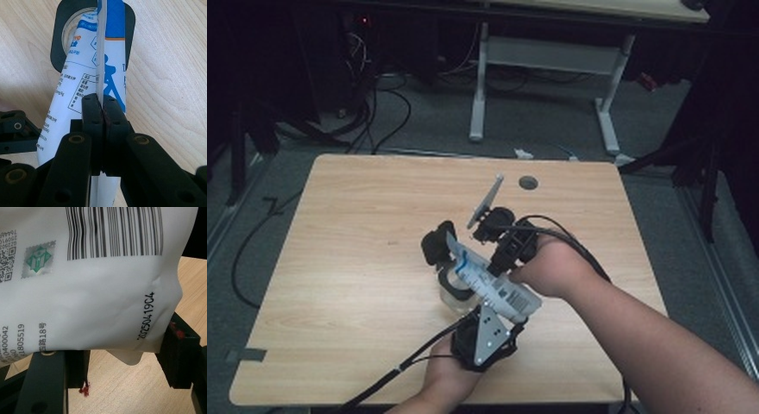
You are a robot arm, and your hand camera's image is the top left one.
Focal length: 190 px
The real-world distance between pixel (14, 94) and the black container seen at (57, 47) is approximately 0.120 metres.
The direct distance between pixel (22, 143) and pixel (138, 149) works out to 0.094 metres.
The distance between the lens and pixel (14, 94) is 0.247 metres.
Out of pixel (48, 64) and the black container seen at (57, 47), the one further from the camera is pixel (48, 64).
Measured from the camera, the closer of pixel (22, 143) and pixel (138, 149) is pixel (138, 149).
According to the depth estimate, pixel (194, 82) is 0.267 metres from the camera.
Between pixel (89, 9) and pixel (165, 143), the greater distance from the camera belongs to pixel (165, 143).
